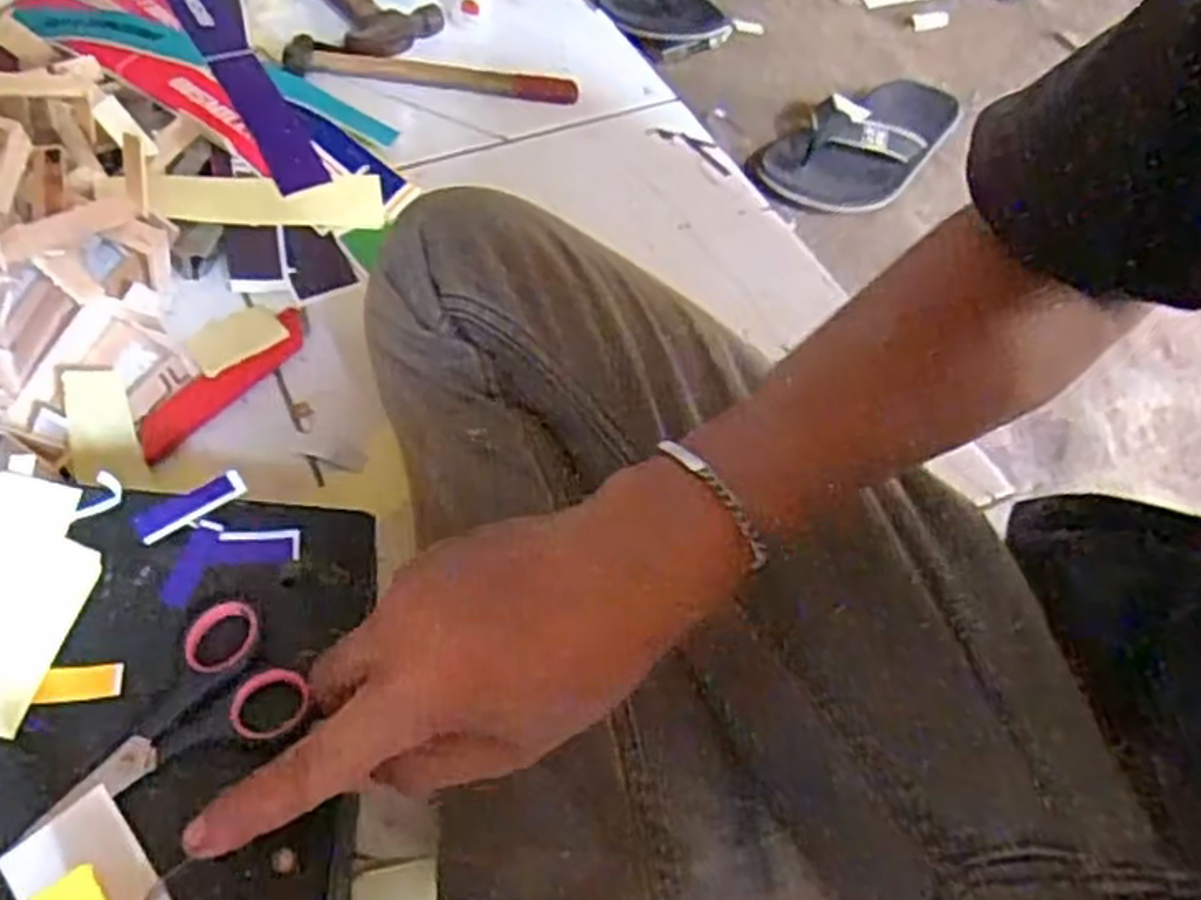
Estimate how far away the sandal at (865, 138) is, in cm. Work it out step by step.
Edge pixels: (783, 205), (938, 88)
Real size ≈ 19.5 cm
Size in pixels = √((938 - 783)² + (205 - 88)²) = 194 px
Focal length ≈ 1010 px
Distance = focal length × real size / size in pixels = 1010 × 19.5 / 194 = 101.5 cm
